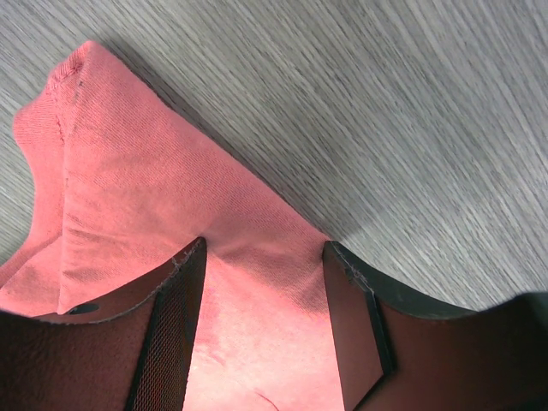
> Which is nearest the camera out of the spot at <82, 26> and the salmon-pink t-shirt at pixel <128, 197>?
the spot at <82, 26>
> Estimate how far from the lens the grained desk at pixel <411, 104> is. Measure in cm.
12.5 cm
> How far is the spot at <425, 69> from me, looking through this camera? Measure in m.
0.119 m
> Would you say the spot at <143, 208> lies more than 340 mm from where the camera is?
no
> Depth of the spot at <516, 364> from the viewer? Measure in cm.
4.0 cm
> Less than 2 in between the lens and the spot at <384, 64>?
no
